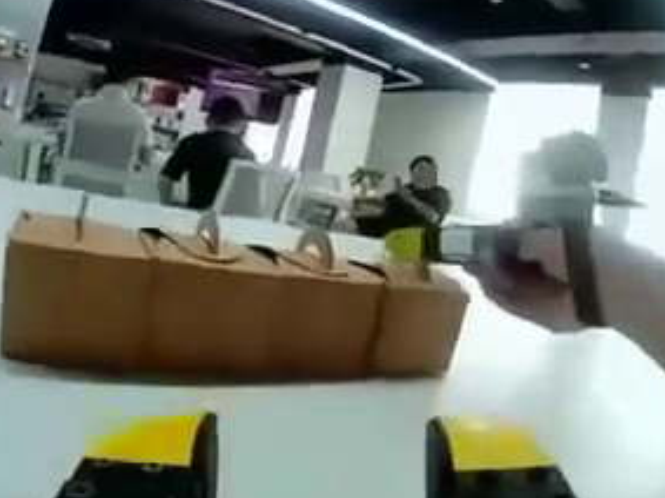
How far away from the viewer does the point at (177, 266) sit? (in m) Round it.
0.3 m.
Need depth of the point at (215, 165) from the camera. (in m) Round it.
2.5 m.
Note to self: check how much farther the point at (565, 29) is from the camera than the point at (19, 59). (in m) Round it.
0.8 m.
